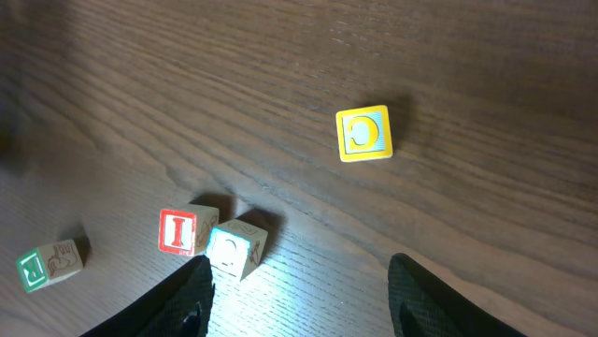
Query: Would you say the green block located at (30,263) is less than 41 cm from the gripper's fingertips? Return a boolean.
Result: True
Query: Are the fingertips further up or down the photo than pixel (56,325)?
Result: Up.
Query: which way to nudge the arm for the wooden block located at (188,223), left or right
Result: Left.
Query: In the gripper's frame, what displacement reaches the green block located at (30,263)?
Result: 221 mm to the left, 105 mm down and 120 mm forward.
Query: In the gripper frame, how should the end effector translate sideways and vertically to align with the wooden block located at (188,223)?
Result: 74 mm to the left and 49 mm down.
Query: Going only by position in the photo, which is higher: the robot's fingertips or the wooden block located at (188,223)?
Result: The wooden block located at (188,223).
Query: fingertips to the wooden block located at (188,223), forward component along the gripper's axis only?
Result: About 99 mm.
